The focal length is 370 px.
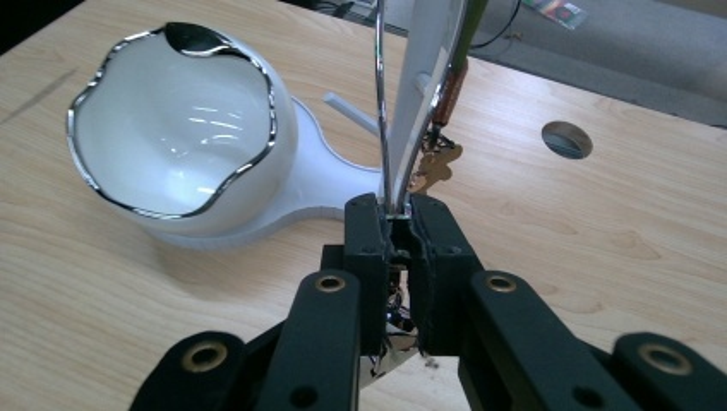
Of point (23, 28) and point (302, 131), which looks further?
point (23, 28)

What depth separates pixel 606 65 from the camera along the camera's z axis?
1.50 m

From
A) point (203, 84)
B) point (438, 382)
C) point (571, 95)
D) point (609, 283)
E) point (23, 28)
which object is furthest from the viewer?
point (23, 28)

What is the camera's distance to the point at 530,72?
1.43 meters

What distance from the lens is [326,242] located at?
0.930 ft

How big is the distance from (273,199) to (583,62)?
1656mm

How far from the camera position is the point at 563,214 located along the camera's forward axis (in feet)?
1.03

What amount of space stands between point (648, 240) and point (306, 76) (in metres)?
0.34

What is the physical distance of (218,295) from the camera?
256mm

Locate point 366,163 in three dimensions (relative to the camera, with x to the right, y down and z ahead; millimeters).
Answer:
(3, -36, 325)

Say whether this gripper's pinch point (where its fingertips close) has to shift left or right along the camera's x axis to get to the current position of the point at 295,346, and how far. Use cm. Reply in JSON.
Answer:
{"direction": "left", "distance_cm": 1.9}

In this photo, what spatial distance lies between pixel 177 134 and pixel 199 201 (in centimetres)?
5.2

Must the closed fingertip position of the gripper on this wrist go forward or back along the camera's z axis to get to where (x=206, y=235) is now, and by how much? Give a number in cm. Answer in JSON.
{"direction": "forward", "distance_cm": 12.6}

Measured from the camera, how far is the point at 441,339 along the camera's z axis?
8.2 centimetres

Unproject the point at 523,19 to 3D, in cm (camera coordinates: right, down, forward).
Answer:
(70.6, -81.4, 162.3)

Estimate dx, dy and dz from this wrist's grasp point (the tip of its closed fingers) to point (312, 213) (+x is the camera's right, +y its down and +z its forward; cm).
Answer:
(-4.7, 0.0, 17.7)

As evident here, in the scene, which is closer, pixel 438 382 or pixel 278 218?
pixel 438 382

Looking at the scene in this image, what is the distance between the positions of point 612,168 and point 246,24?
1.346ft

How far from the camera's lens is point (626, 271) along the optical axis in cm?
28.9

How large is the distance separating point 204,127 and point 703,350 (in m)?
0.39

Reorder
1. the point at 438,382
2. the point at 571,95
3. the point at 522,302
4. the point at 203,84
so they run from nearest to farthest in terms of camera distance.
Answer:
1. the point at 522,302
2. the point at 438,382
3. the point at 203,84
4. the point at 571,95

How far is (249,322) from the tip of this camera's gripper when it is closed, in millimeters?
175

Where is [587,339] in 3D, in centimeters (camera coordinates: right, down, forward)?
(15.6, 9.4, 25.8)

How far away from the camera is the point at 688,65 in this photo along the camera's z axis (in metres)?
1.55

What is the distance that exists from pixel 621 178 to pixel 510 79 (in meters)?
0.15

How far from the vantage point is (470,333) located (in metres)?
0.08
